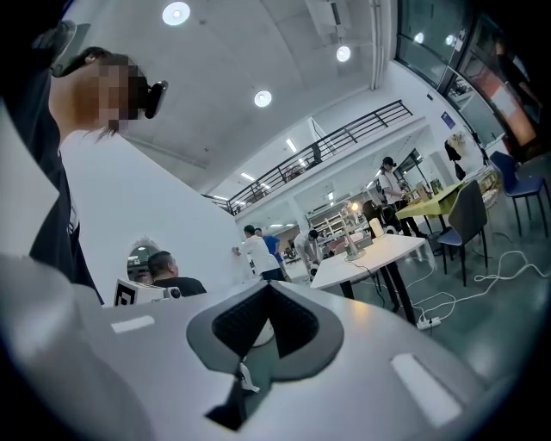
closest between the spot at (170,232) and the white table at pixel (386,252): The white table at pixel (386,252).
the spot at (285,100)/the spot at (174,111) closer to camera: The spot at (174,111).
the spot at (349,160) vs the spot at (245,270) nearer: The spot at (245,270).
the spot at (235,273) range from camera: 6.8 ft.
